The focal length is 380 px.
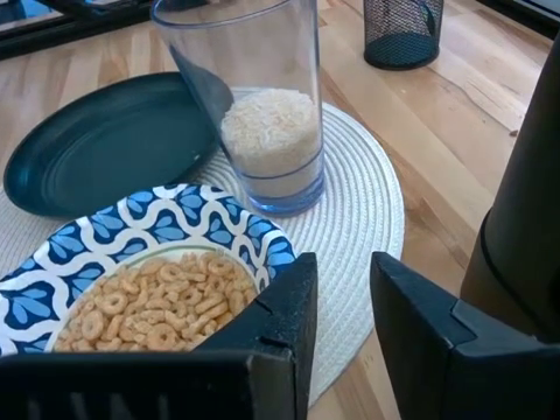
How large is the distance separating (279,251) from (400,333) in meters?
0.13

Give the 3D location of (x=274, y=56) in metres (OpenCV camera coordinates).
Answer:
(-0.002, -0.074, 0.185)

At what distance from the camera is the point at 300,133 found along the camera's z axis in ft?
0.75

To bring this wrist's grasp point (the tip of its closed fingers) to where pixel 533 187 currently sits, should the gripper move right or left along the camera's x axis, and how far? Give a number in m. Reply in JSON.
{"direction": "right", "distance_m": 0.063}

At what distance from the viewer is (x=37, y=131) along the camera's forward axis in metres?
0.38

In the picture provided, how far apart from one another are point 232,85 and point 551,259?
6.26 inches

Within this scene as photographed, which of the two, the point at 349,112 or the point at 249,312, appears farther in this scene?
the point at 349,112

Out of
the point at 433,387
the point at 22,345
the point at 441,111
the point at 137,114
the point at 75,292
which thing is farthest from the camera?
the point at 137,114

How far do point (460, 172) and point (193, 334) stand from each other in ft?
0.71

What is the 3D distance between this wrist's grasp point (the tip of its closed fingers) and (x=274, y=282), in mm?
32

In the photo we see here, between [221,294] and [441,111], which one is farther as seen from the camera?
[441,111]

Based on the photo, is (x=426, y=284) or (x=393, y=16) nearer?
(x=426, y=284)

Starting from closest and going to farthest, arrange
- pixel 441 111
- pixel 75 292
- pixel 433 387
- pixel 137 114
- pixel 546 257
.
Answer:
pixel 433 387 < pixel 546 257 < pixel 75 292 < pixel 441 111 < pixel 137 114

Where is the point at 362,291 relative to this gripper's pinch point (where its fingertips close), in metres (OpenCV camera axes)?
(0.028, 0.030, 0.121)

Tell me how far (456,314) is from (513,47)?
421mm

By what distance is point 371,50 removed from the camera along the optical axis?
39.8cm

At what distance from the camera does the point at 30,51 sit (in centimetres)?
63.2

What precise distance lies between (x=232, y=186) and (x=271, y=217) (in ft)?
0.17

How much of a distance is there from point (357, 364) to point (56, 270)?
193 mm

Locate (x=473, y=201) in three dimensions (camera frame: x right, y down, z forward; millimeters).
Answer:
(136, -6, 256)

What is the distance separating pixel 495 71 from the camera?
0.35 meters

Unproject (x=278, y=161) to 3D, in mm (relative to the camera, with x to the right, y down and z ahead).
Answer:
(0, -30, 240)

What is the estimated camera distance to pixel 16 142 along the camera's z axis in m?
0.44

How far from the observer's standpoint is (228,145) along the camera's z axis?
0.790 feet

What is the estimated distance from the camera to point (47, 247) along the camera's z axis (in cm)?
25.1

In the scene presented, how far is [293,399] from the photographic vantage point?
0.06 m

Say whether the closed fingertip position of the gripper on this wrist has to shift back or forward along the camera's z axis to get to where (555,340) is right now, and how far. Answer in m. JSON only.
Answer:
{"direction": "forward", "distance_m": 0.023}
